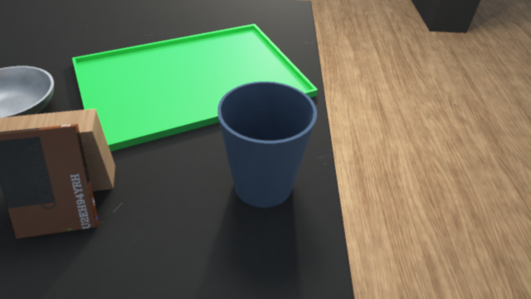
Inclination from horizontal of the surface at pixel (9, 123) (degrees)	0
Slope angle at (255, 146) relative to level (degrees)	83
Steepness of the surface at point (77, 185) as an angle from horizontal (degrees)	63
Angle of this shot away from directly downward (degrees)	46
